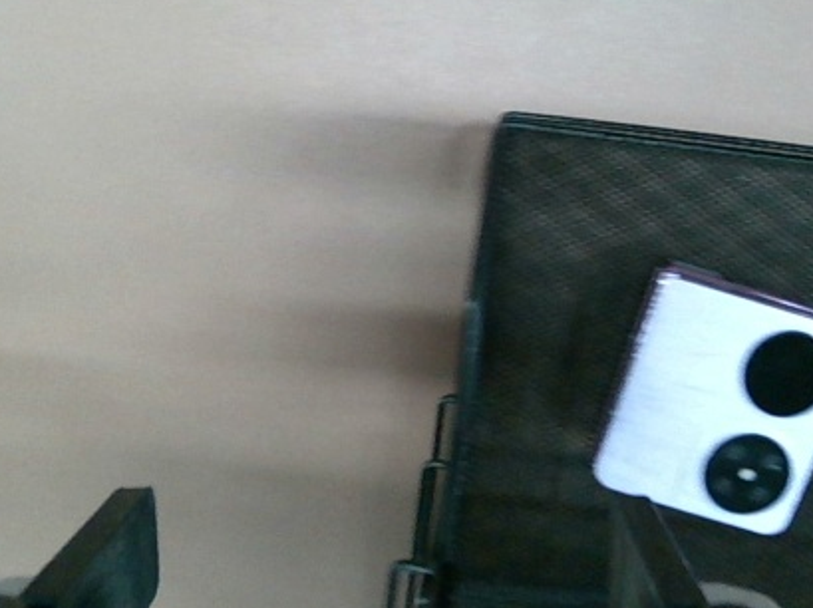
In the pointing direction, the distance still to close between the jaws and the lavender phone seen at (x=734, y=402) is 10.4 centimeters.
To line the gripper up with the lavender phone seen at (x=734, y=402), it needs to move 11.5 centimeters right.
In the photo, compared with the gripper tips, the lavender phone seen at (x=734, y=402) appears higher.
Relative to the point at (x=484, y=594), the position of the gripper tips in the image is higher.
